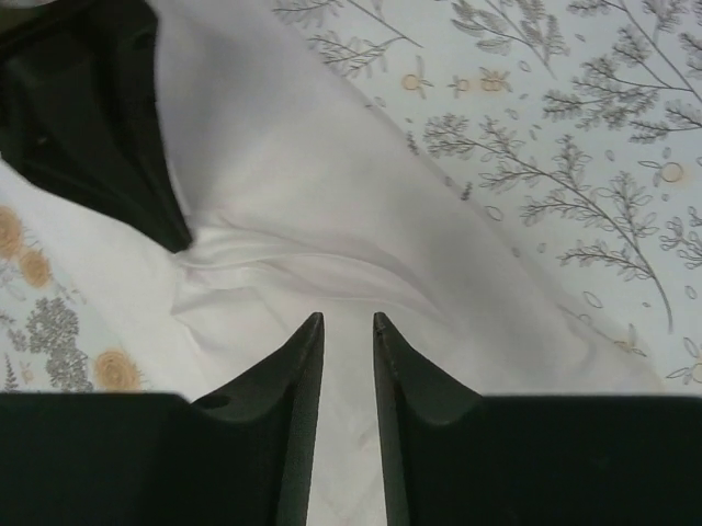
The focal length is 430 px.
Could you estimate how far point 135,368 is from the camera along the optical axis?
1.026 feet

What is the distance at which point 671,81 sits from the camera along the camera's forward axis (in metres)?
0.20

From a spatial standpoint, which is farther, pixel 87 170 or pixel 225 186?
pixel 225 186

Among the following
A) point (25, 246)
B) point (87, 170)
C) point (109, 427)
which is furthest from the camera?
point (25, 246)

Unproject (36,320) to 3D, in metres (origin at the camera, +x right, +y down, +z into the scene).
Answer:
(-0.248, 0.042, 0.336)

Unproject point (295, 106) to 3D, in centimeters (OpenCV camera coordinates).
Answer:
(-3.3, -9.4, 25.1)

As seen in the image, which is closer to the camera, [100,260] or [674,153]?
[674,153]

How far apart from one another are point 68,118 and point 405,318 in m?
0.18

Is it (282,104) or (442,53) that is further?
(282,104)

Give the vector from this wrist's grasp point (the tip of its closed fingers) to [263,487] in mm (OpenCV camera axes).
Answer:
(-11, 13, -87)

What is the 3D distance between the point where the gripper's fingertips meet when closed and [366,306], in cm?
10.6

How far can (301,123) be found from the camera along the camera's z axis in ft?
0.82

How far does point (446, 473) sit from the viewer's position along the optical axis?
0.05 m

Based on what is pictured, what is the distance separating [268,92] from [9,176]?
0.23 m

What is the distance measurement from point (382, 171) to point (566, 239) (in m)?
0.10

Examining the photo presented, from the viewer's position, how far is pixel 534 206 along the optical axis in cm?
22.2

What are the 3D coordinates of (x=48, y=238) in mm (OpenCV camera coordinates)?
(-228, -22, 320)

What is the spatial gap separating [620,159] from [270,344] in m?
0.22

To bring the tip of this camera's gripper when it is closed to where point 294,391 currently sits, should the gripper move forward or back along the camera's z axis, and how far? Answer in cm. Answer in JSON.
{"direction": "back", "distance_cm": 5.9}

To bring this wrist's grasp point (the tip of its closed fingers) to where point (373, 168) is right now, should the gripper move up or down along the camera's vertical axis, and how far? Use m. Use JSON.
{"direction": "up", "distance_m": 0.075}

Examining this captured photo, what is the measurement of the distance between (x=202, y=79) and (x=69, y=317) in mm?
206

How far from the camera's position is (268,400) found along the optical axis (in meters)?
0.08

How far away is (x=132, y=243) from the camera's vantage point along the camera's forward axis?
0.977 ft

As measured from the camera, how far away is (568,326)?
225mm

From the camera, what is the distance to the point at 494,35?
21.6cm

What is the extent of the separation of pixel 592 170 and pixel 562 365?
0.10 m

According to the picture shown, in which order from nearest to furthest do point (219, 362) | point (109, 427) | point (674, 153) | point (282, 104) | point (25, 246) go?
point (109, 427) → point (674, 153) → point (282, 104) → point (219, 362) → point (25, 246)
